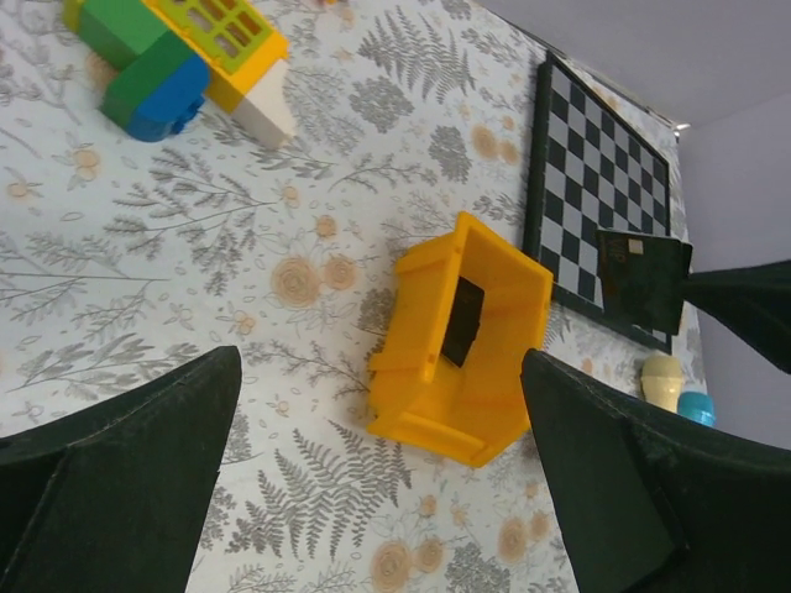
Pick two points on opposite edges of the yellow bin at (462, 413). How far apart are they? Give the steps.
True span ≈ 18.3 cm
Edges: (435, 451), (492, 231)
Span in pixels = √((492 - 435)² + (451 - 231)²) = 227 px
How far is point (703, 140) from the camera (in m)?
0.881
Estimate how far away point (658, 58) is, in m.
0.709
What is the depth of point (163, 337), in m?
0.310
